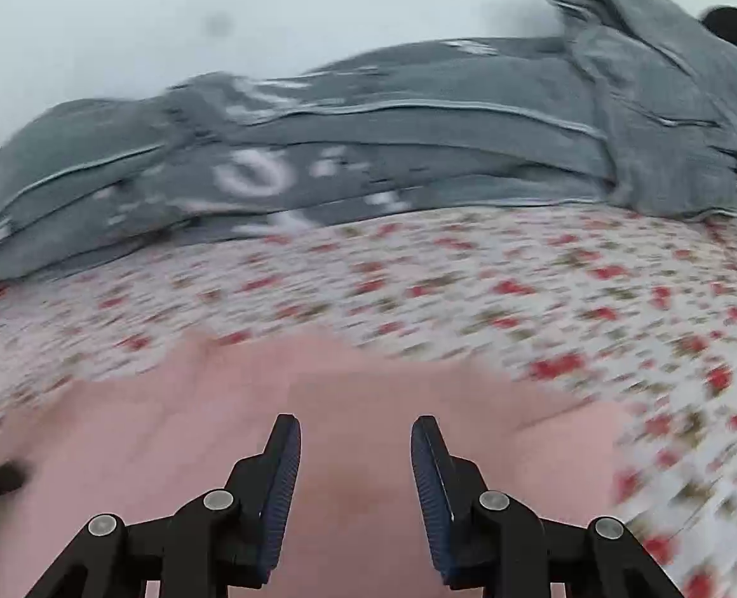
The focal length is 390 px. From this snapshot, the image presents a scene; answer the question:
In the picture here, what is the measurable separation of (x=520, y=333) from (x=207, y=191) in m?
0.419

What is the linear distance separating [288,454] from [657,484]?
6.77 inches

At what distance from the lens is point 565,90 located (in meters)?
0.392

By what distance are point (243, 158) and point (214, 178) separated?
4.6cm

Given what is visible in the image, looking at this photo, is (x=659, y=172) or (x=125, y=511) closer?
(x=125, y=511)

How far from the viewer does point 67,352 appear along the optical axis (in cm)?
35.0

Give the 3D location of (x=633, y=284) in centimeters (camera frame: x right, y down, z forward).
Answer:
(23.3, -1.7, 28.7)

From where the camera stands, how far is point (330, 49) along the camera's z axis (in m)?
0.670

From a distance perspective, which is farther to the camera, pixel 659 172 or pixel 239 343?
pixel 659 172

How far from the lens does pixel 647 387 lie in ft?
0.619

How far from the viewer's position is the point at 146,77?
2.288 ft

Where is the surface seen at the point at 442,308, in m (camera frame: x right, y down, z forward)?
(0.057, 0.007, 0.300)

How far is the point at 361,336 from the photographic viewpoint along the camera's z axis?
28.9 cm

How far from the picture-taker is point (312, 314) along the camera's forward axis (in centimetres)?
32.8

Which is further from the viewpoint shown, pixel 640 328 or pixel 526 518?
pixel 640 328

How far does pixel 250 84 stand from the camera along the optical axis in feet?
1.983

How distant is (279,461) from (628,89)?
0.520 meters

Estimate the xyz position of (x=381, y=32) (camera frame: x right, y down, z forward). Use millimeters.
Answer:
(30, -528, 643)

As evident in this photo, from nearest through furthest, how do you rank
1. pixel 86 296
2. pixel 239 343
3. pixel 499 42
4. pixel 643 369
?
1. pixel 643 369
2. pixel 239 343
3. pixel 86 296
4. pixel 499 42

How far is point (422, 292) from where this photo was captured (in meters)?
0.325

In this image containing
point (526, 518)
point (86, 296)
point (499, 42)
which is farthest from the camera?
point (499, 42)

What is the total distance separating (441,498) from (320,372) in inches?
6.96

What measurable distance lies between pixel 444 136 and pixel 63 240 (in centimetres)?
61.9
